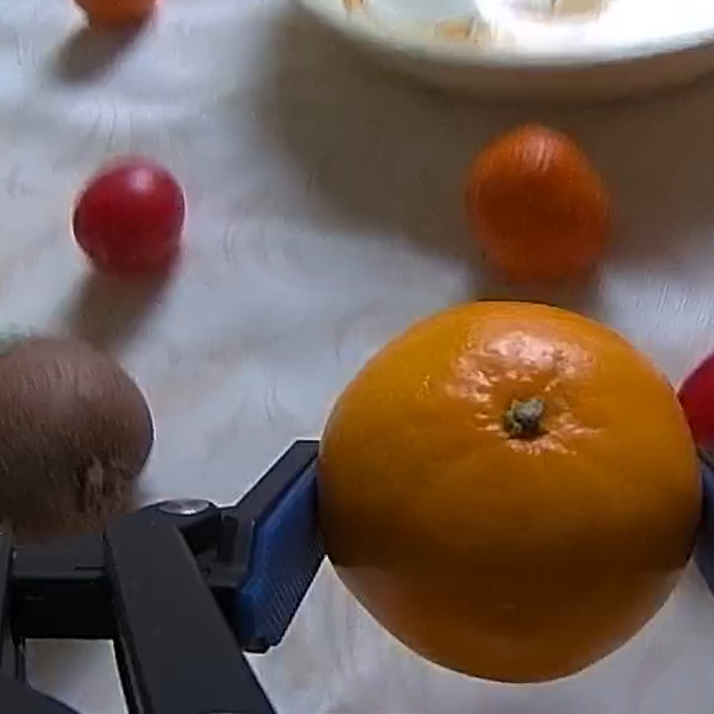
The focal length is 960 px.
**Could you tell me the width of the orange at (506, 467), in m? Round it. Digits only.**
0.05

**How much distance separates the camera from the orange at (506, 467), in m? Round it. Digits only.**
0.11

